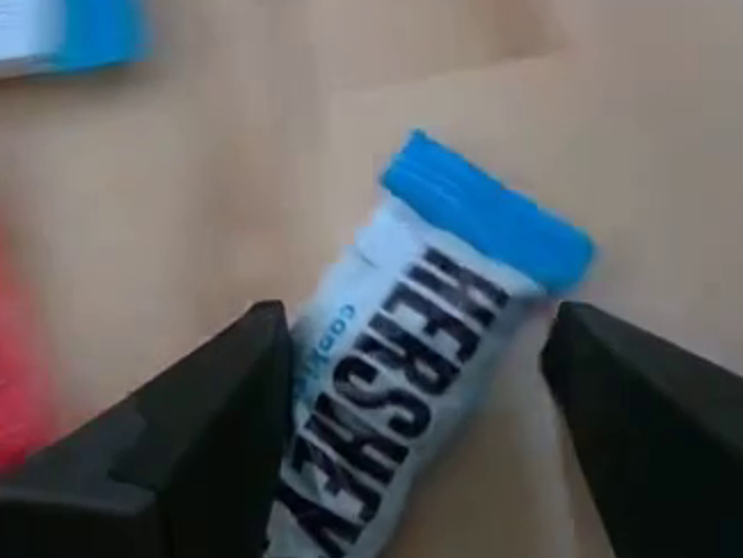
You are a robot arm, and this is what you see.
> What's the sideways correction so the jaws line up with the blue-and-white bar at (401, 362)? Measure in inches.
0.2 inches left
